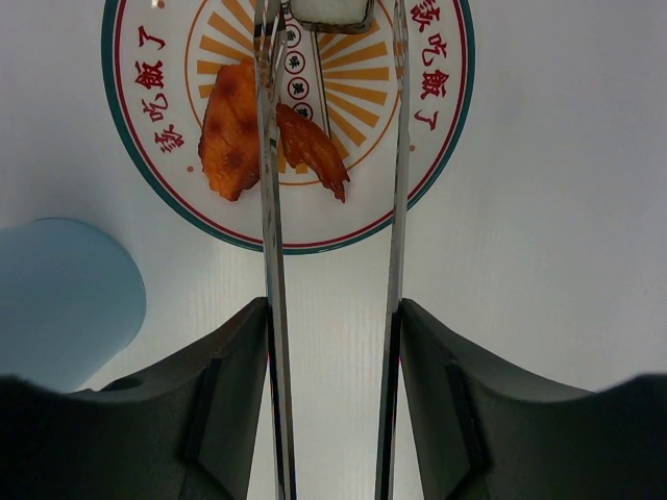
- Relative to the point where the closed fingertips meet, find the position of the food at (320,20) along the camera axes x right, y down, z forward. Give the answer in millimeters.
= [-7, -139, 58]
